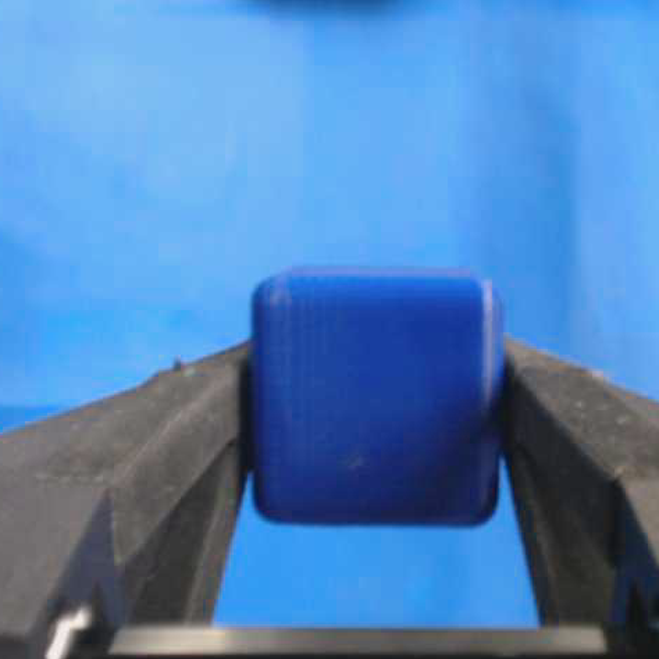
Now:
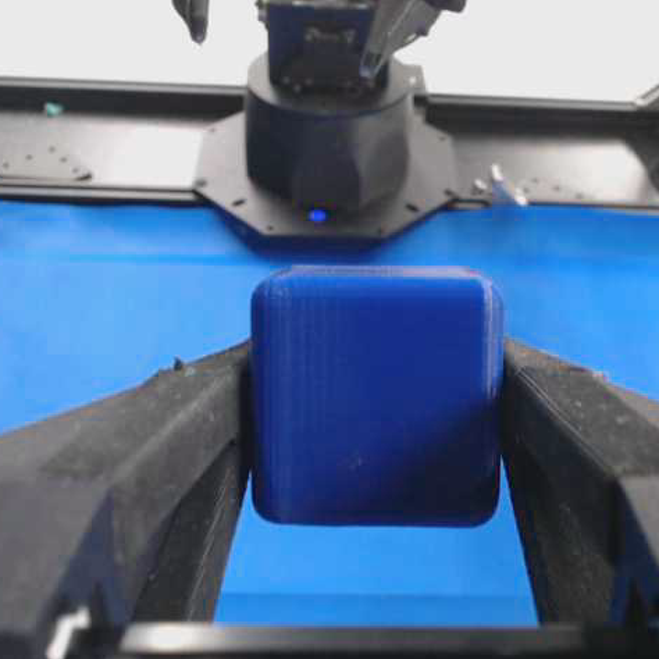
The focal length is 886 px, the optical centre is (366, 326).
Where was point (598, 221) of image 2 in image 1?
out of view
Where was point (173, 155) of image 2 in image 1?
out of view
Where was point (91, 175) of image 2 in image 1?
out of view
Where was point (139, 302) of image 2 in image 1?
[130, 64]
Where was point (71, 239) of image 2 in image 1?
out of view
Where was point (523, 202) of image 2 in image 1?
out of view
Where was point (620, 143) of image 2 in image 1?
out of view
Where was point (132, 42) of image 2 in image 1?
out of view
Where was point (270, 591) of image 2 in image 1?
hidden
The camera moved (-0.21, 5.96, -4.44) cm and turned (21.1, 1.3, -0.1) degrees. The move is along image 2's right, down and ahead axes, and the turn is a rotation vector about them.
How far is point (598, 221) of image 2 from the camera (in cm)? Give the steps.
Match in image 1: out of view, so can't triangulate
Depth ≈ 66.7 cm
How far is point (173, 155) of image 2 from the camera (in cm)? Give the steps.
Match in image 1: out of view, so can't triangulate
Depth ≈ 73.9 cm
